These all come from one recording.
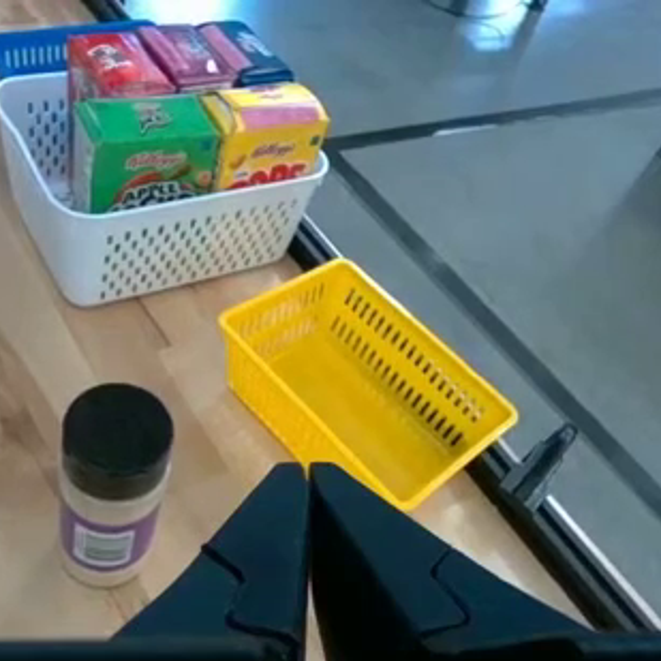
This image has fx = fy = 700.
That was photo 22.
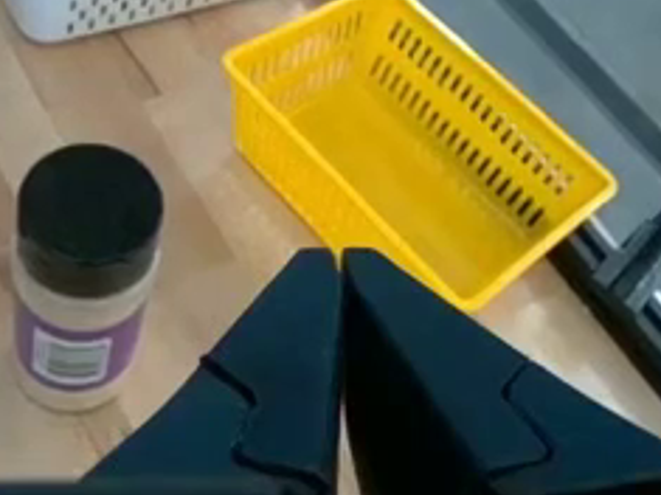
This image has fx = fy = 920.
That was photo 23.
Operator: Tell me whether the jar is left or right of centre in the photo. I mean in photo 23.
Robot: left
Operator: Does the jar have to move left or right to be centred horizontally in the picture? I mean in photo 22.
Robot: right
